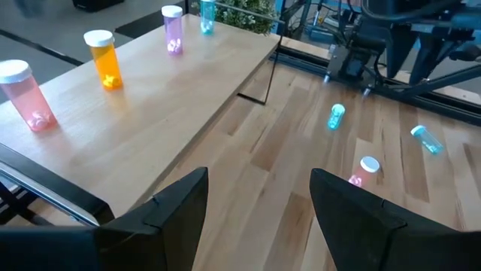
In image coordinates where y increases downward, which object has the bigger y value: the pink bottle seen at <19, 86> or the white ribbed cap seen at <173, 11>?
the pink bottle
Suppose the pink bottle seen at <19, 86> leans over sideways onto the white ribbed cap seen at <173, 11>. Which side of the pink bottle seen at <19, 86> should be propped, left or right, camera's view?
right
If the white ribbed cap seen at <173, 11> and the pink bottle seen at <19, 86> were slid sideways until both sat on one line of sight from the camera, which would be hidden behind the other, the pink bottle seen at <19, 86> or the white ribbed cap seen at <173, 11>?
the white ribbed cap
If the white ribbed cap seen at <173, 11> and the pink bottle seen at <19, 86> were slid sideways until both sat on one line of sight from the camera, which would be hidden behind the other, the white ribbed cap seen at <173, 11> or the pink bottle seen at <19, 86>?
the white ribbed cap
Coming at the white ribbed cap seen at <173, 11> from the side opposite the pink bottle seen at <19, 86>: is that the right or left in the camera image?
right
